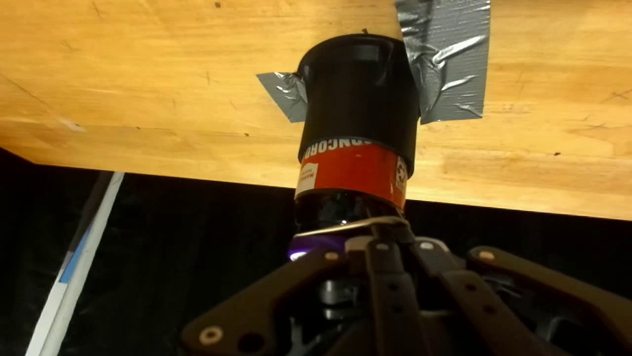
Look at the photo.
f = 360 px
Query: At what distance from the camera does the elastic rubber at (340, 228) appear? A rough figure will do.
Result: 20 cm
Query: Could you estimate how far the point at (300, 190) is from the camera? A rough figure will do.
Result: 23 cm
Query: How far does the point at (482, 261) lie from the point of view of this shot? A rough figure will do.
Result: 12 cm
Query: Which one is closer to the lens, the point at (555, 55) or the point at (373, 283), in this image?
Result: the point at (373, 283)
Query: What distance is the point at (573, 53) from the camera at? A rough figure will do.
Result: 22 cm
